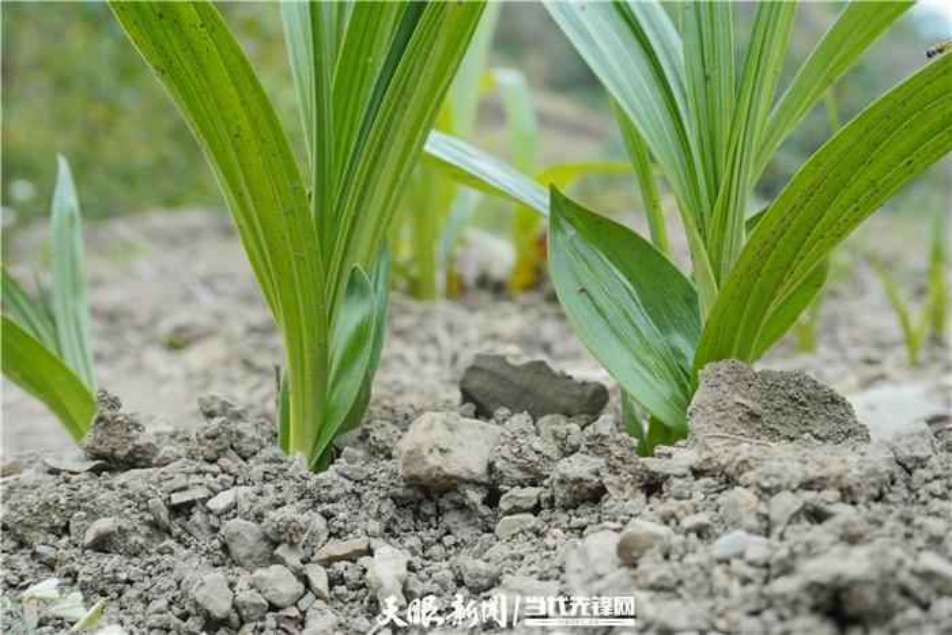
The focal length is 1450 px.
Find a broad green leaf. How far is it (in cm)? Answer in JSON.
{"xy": [627, 307], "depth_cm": 64.9}
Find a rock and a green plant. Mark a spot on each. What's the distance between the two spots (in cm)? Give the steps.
Rock: pixel (767, 407), depth ≈ 60.3 cm
Green plant: pixel (930, 301), depth ≈ 104.3 cm
Offset across the image ≈ 21.1 cm
Depth offset = 104.3 - 60.3 = 44.0 cm
Total distance = √(offset across the image² + depth offset²) = √(21.1² + 44.0²) = 48.8 cm
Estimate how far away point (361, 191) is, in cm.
65.4
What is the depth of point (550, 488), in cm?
58.8
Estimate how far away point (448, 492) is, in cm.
61.2
